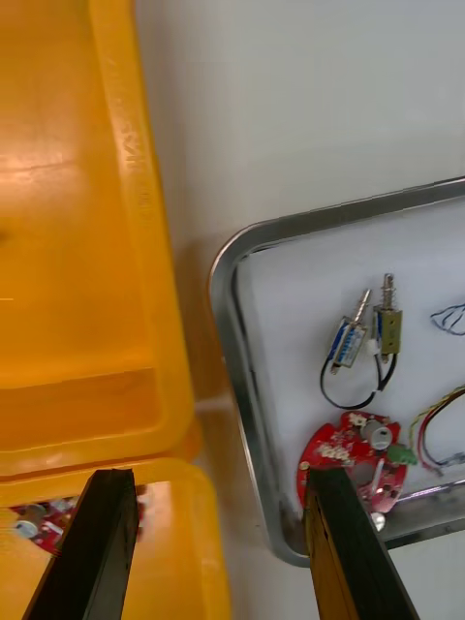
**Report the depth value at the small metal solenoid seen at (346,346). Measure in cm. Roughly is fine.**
25

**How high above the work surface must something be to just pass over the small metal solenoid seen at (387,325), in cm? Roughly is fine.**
2

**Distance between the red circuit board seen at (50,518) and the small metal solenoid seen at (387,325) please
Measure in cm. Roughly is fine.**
27

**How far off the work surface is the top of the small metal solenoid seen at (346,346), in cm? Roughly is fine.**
2

